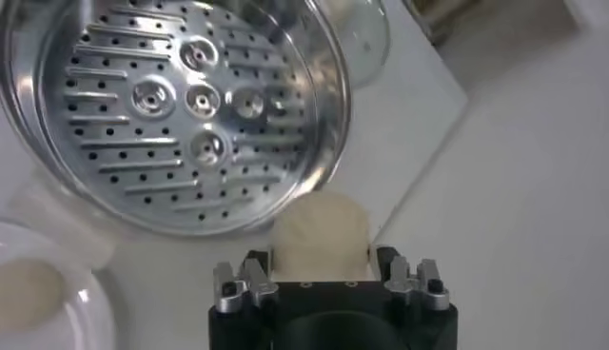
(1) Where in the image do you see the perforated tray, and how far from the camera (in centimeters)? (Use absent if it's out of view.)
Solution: (166, 105), 32 cm
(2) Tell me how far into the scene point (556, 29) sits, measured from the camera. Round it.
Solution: Somewhere near 76 cm.
